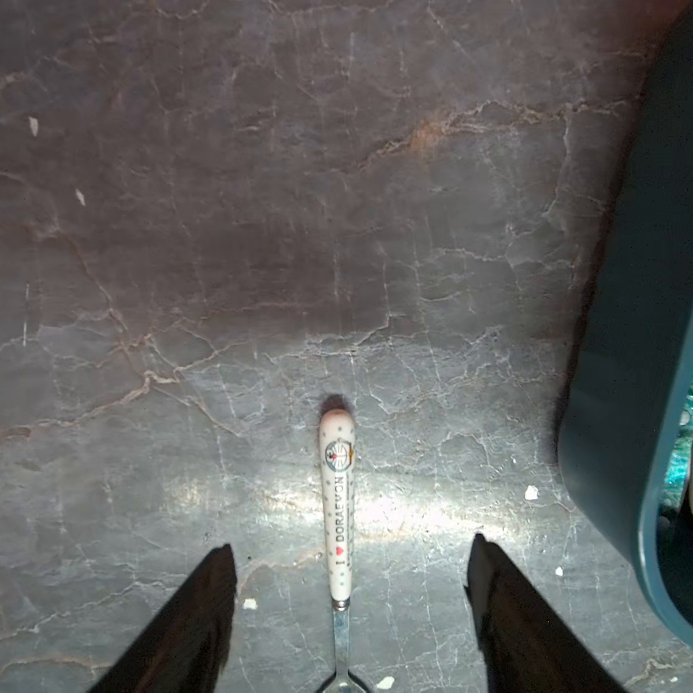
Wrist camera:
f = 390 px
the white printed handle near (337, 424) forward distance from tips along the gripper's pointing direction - 0.070 meters
